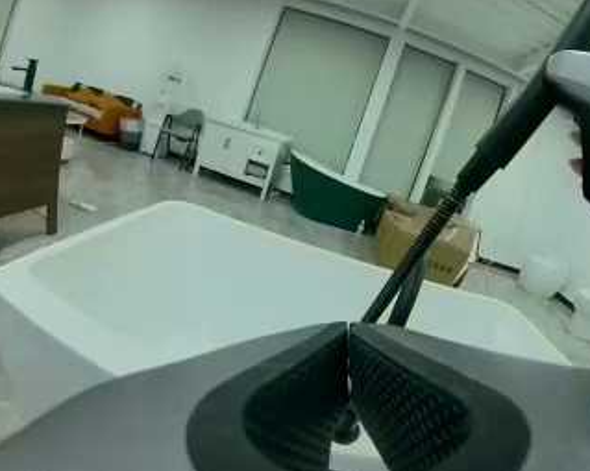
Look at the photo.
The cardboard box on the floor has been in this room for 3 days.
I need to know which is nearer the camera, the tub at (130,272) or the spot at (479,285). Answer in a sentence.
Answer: It looks like the tub at (130,272) is nearer.
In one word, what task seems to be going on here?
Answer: Cleaning
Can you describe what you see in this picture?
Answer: Your gripper is over a large white bathtub in a bright room with a dark green tub, a cardboard box, a white cabinet, a chair and an orange sofa in the background.
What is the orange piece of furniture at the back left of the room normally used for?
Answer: It is normally used for sitting or lounging on.
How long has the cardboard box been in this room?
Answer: The cardboard box has been in this room for 3 days.
